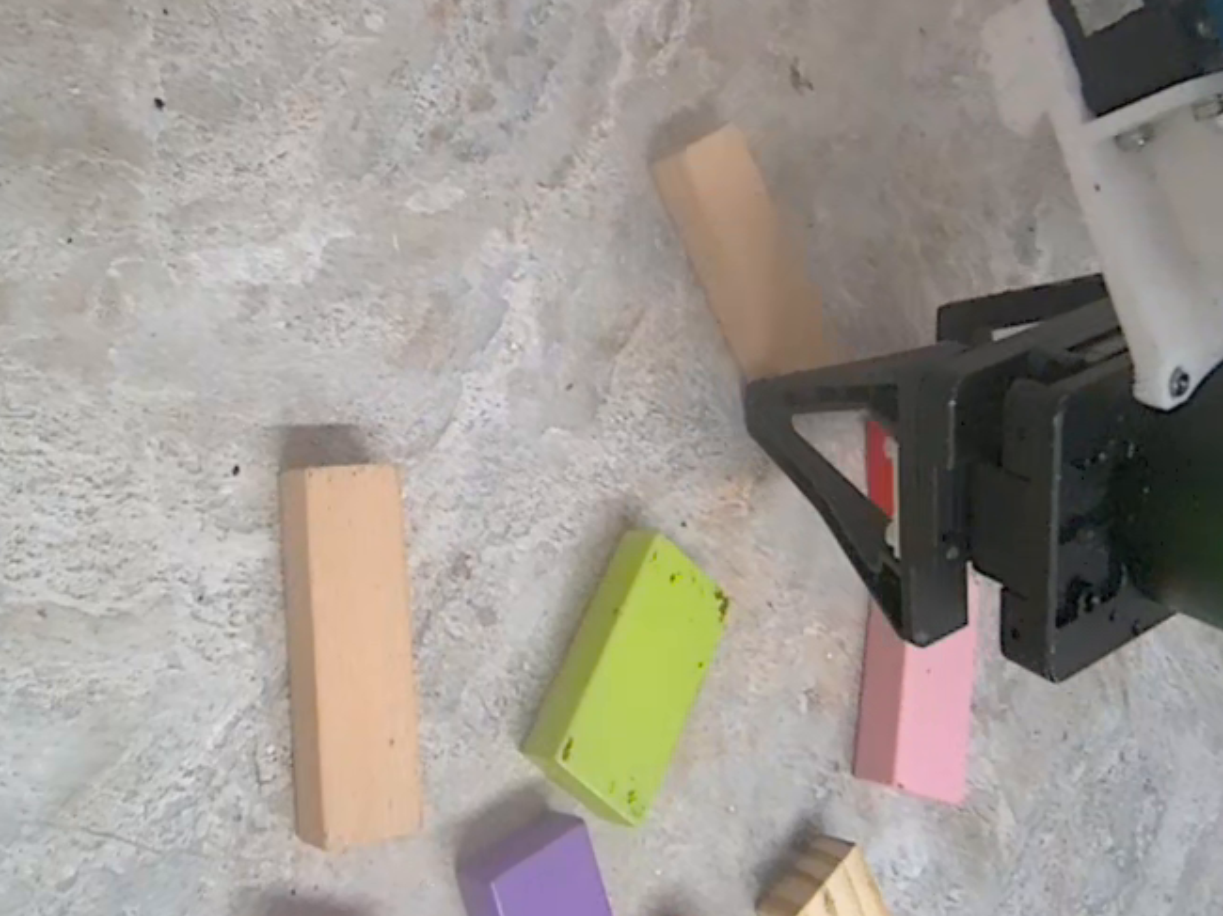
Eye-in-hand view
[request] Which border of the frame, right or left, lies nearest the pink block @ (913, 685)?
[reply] right
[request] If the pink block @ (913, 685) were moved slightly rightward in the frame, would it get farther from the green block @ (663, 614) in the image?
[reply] yes
